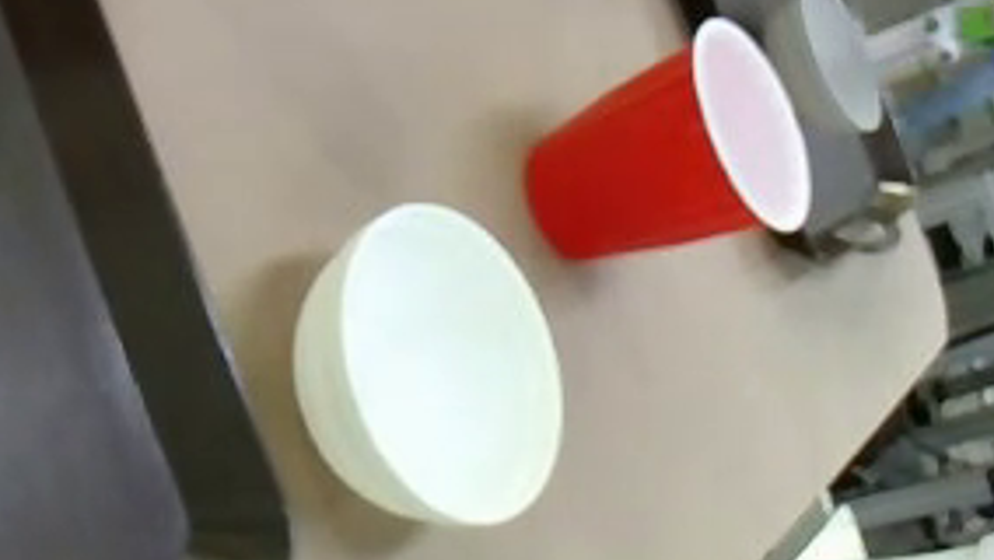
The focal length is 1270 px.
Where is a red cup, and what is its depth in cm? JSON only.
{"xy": [691, 148], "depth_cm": 51.8}
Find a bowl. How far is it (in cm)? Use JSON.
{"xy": [425, 372], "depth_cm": 42.9}
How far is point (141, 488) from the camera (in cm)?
37.5
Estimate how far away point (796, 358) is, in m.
0.785
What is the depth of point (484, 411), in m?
0.444
